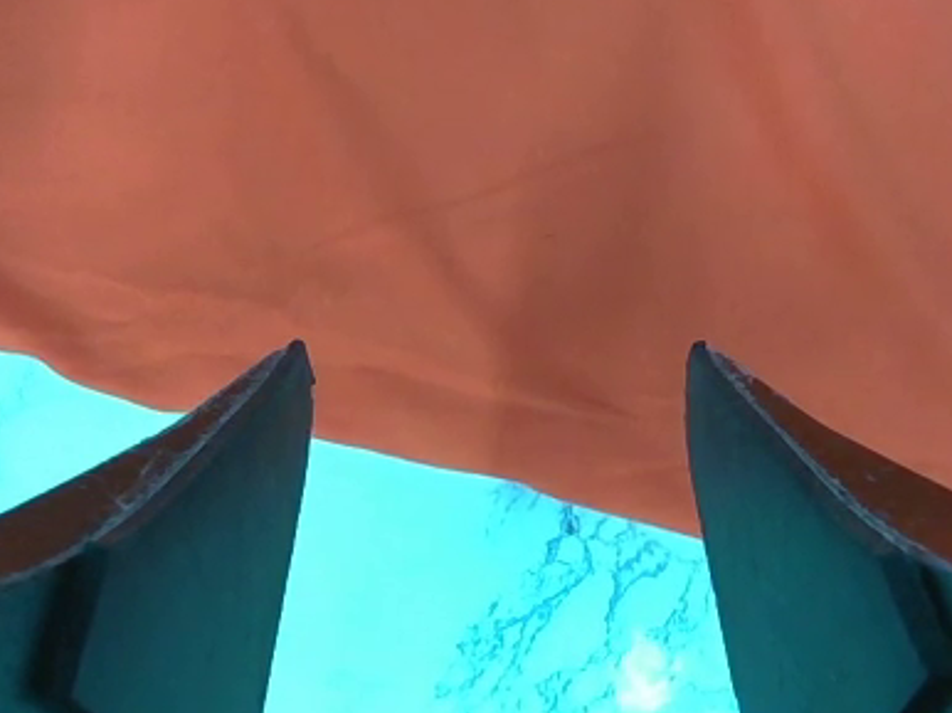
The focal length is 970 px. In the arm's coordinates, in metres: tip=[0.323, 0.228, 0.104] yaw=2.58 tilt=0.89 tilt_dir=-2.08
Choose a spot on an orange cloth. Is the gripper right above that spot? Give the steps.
Orange cloth: at (504, 25)
Spot straight below the gripper: (522, 333)
Gap right in the image ≈ -0.003 m
Gap up in the image ≈ 0.075 m
Image right, in the arm's axes = (cos(yaw), sin(yaw)) = (cos(2.58), sin(2.58)) = (-0.846, 0.533)
Image up, in the arm's axes = (-sin(yaw), cos(yaw)) = (-0.533, -0.846)
Move = gap right × image right + gap up × image up = -0.003 × (-0.846, 0.533) + 0.075 × (-0.533, -0.846) = (-0.037, -0.065) m
Goal = tip + move = (0.323, 0.228) + (-0.037, -0.065) = (0.286, 0.163) m
Distance to move = √((-0.037)² + (-0.065)²) = 0.075 m
Lined up (within 0.02 m)? 0.075 ≥ 0.02, so no
